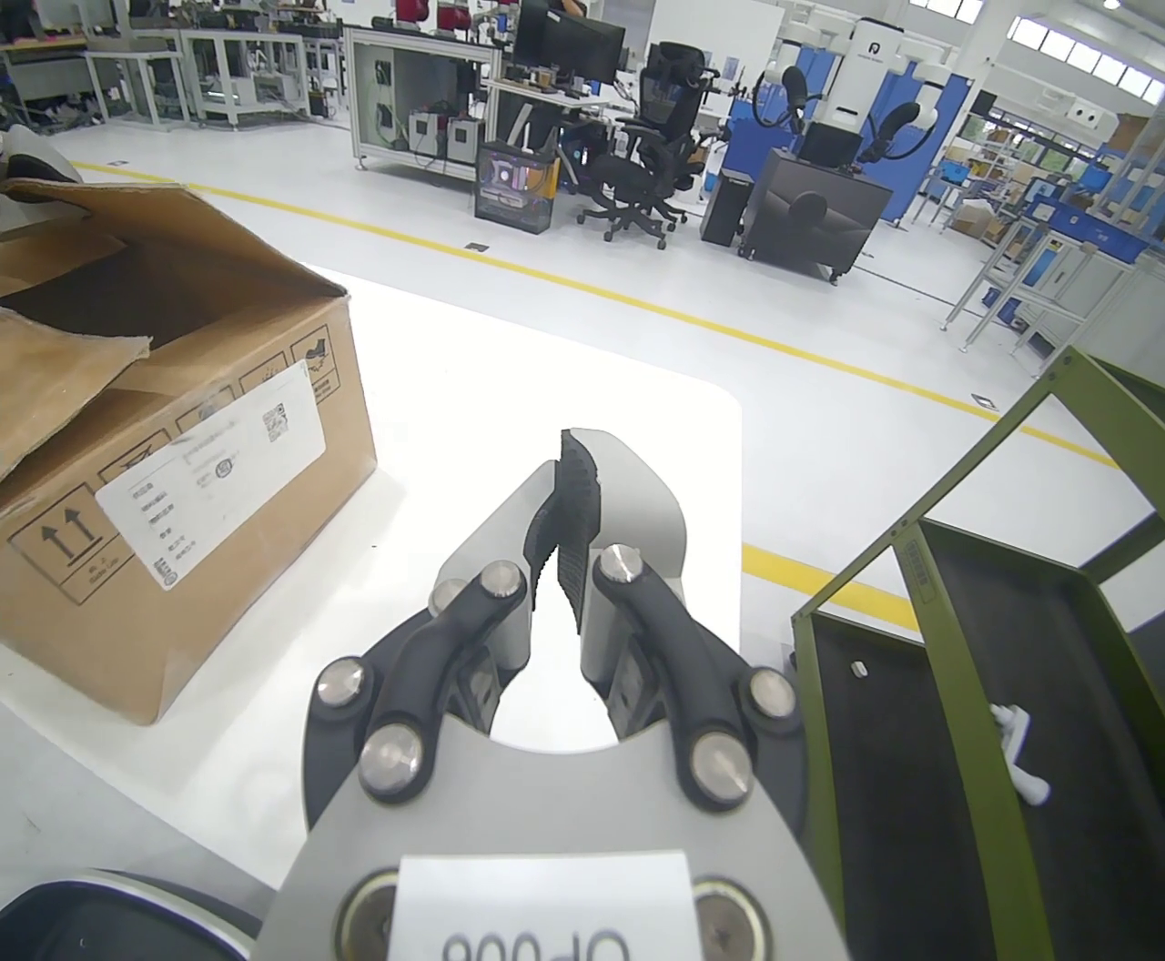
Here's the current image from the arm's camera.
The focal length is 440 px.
**Determine the length of the white label.**
approximately 5.1in

**Say how far the white label at pixel (209, 463) is from the box at pixel (182, 436).**
approximately 0.9in

**At what distance from the camera does the box appear?**
approximately 8.3in

